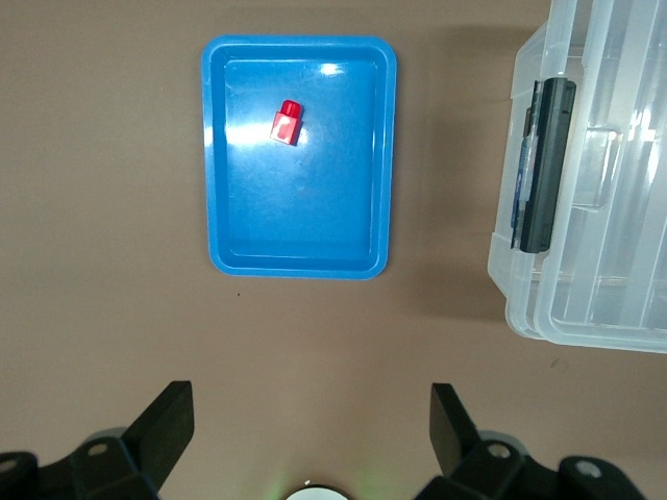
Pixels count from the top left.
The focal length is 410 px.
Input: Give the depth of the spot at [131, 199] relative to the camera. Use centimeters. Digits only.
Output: 61.4
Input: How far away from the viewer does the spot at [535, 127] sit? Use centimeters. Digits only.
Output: 41.8
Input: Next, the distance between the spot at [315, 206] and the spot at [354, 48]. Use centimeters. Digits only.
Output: 22.2
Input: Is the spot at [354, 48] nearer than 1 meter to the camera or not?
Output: Yep
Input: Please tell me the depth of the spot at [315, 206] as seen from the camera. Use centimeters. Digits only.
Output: 60.6
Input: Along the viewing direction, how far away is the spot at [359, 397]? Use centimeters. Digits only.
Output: 67.5
